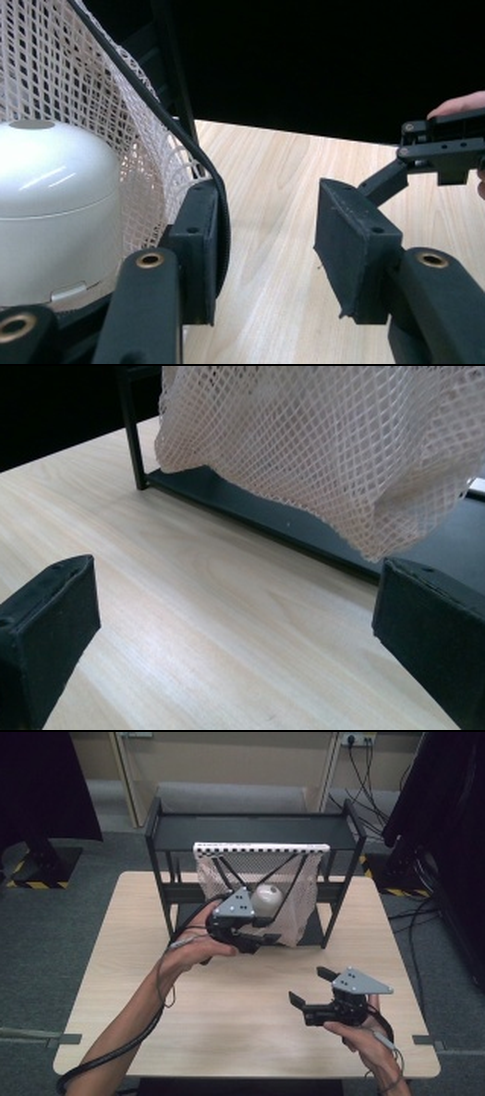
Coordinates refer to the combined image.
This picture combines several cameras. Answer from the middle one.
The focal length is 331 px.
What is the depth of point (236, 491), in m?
0.39
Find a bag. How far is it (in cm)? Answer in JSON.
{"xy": [336, 442], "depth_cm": 20.8}
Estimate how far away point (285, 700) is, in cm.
21.7
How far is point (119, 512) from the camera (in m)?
0.39
